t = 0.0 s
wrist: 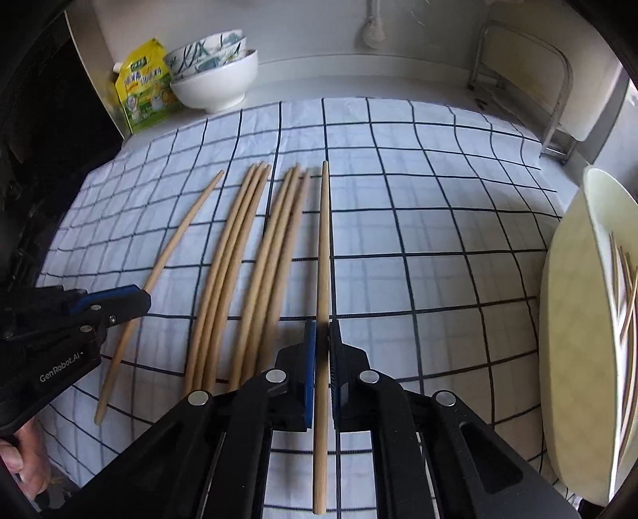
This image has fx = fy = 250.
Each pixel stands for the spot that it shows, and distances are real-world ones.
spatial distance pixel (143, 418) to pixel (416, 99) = 460 mm
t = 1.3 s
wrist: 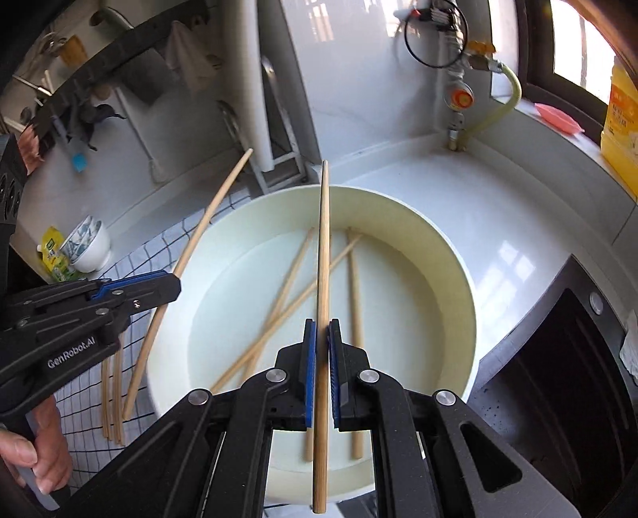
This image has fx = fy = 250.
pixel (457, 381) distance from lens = 140 mm
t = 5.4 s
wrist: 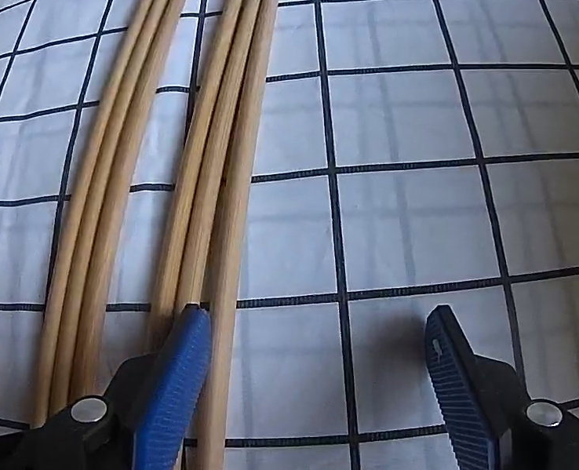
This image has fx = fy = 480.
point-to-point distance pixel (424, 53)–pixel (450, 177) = 51 mm
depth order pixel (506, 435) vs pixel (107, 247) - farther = pixel (107, 247)
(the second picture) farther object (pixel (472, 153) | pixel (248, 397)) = pixel (472, 153)
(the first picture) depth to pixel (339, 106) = 214 mm
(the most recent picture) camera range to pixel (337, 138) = 150 mm
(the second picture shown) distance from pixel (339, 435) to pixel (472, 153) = 514 mm
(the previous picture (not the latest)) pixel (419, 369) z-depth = 183 mm
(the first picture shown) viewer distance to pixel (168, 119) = 317 mm
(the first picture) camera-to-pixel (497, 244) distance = 151 mm
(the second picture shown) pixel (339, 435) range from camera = 163 mm
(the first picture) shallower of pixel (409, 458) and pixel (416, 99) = pixel (409, 458)
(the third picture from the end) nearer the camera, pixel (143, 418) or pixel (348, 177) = pixel (143, 418)
